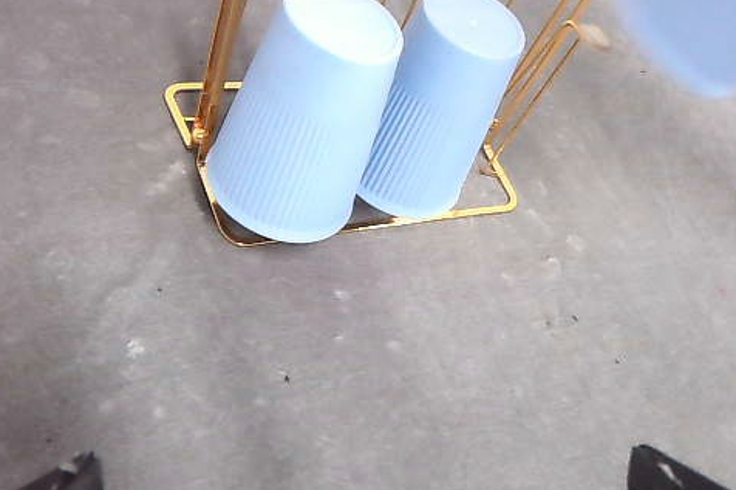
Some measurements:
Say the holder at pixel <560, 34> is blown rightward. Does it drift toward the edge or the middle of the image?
The edge.
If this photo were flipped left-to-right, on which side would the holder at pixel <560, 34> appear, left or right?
Left.
